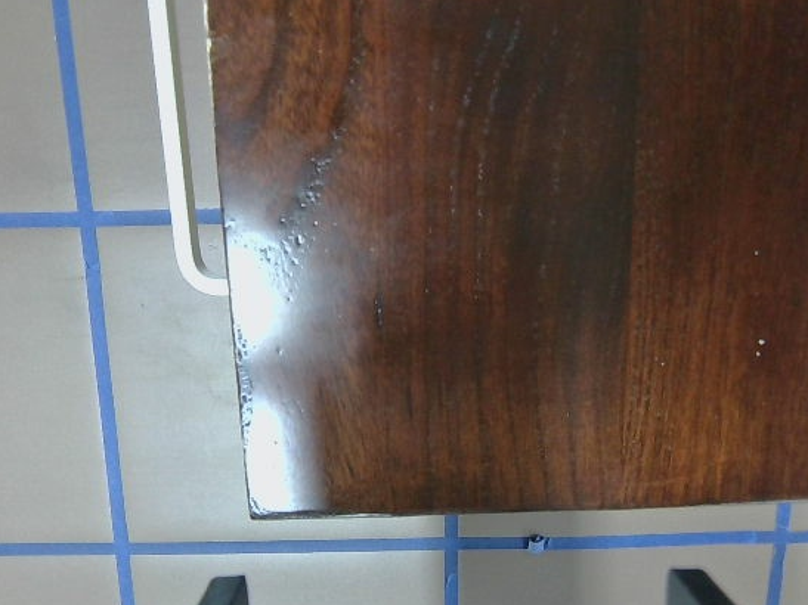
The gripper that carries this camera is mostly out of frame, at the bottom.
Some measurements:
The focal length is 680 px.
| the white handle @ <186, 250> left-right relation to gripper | Left. |
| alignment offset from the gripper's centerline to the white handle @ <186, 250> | 0.105 m to the left, 0.081 m up. |
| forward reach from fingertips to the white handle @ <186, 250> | 0.142 m. |
